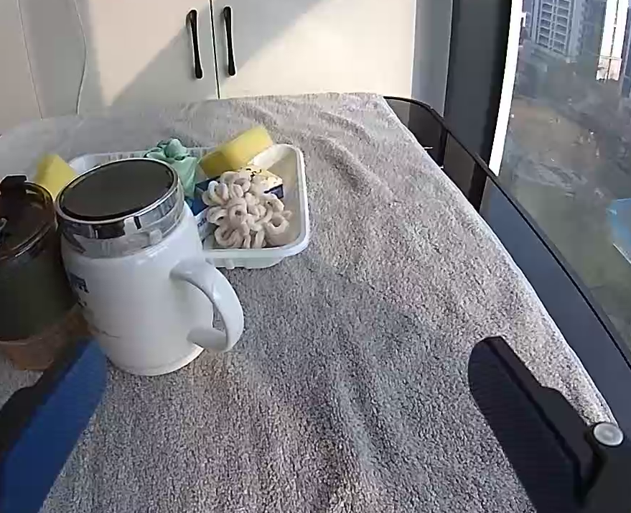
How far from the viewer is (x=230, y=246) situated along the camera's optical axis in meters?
0.369

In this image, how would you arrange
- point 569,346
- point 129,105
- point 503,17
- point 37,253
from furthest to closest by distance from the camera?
1. point 129,105
2. point 503,17
3. point 569,346
4. point 37,253

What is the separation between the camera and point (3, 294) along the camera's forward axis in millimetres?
212

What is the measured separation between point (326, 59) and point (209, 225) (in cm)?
51.7

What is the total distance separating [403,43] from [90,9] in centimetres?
60.0

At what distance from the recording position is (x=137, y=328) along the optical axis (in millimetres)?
241

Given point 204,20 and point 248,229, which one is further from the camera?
point 204,20

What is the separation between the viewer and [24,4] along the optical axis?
1.951 ft

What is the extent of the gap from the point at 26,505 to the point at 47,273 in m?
0.203

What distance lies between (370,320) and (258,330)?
0.080 metres

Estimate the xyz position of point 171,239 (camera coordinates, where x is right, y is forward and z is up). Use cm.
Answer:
(-7.8, 23.2, 0.8)

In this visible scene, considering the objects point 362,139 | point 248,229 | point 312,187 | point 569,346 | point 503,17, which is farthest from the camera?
point 503,17

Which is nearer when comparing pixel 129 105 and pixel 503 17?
pixel 503 17

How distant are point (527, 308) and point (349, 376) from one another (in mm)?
153

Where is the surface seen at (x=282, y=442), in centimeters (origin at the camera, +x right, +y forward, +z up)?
(-1.8, 23.8, -10.8)

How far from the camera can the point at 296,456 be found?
23.2cm

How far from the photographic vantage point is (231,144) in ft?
1.299

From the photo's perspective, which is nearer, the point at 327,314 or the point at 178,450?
the point at 178,450

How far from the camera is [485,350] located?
0.100 meters

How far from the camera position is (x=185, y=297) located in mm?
249

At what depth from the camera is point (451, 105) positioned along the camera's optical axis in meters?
0.791

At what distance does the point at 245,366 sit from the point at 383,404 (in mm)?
91

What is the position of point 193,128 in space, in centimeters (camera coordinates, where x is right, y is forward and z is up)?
(-17.5, 59.8, 18.2)
